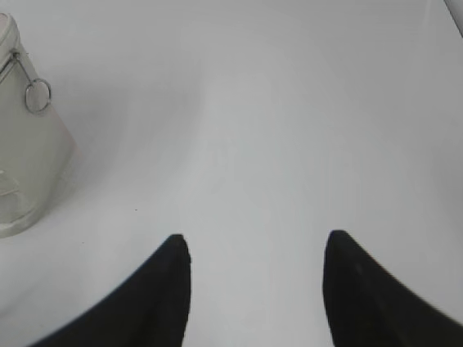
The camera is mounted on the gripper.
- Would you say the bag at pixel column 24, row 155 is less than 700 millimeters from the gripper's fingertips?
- Yep
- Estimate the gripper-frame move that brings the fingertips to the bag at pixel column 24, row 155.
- 202 millimeters left, 53 millimeters down and 239 millimeters forward
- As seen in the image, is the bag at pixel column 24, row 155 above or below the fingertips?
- Above
